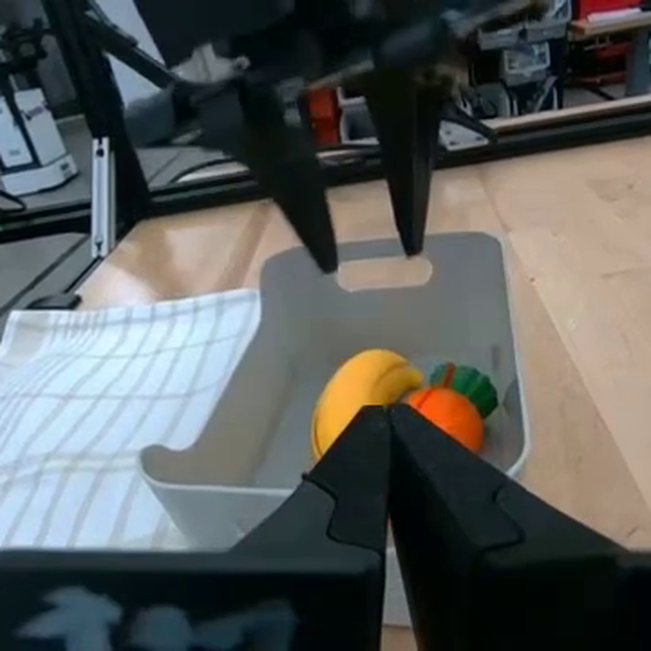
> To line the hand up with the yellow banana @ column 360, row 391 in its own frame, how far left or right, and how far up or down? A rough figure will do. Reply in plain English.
To center the yellow banana @ column 360, row 391 on the tool axis, the gripper moves 1cm to the right and 8cm down.
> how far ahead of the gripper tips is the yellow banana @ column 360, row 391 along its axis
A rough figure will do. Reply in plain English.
The approach-axis offset between the TCP and the yellow banana @ column 360, row 391 is 18cm.
